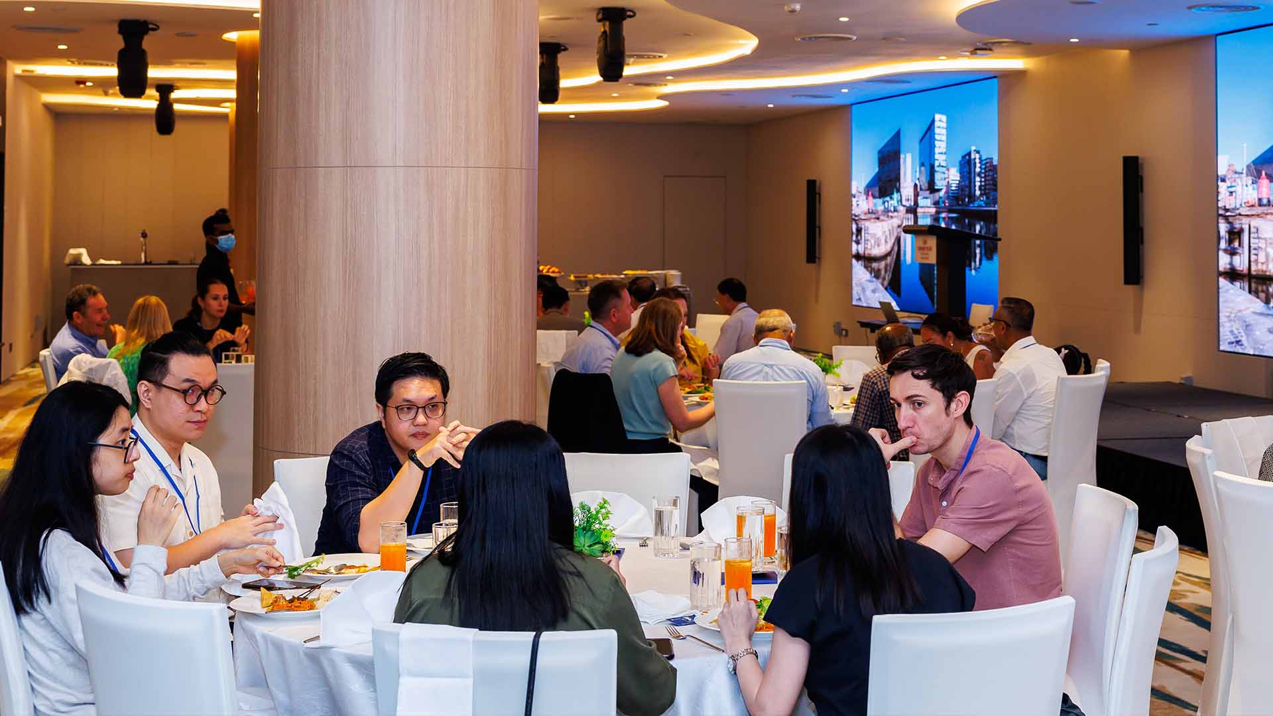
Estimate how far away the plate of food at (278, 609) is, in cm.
288.7
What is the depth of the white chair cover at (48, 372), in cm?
737.5
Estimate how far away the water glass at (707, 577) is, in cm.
294.9
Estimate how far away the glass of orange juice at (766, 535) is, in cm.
344.7
